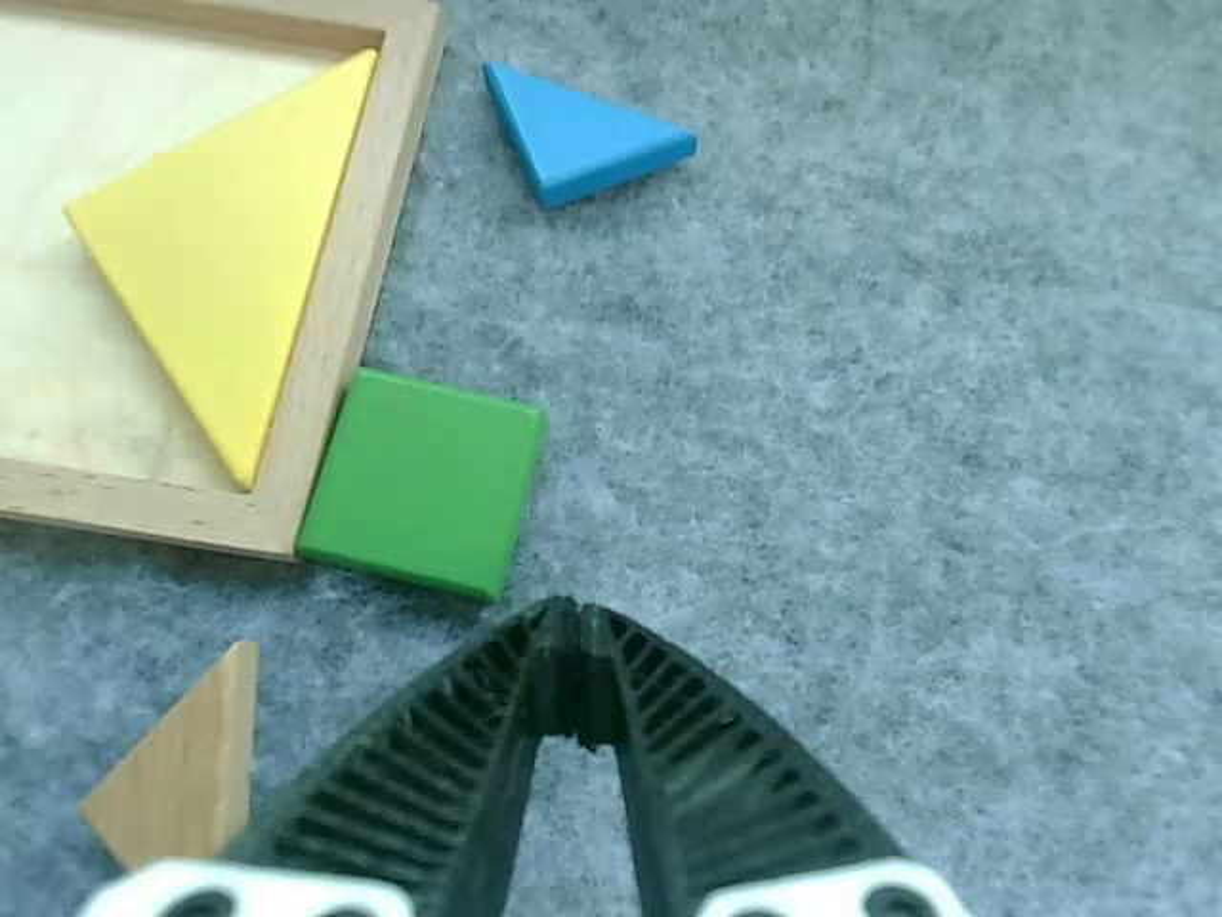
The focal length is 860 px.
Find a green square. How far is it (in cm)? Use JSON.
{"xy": [424, 480], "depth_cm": 15.1}
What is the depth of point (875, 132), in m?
0.189
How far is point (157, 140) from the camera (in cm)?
17.8
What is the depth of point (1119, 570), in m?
0.160
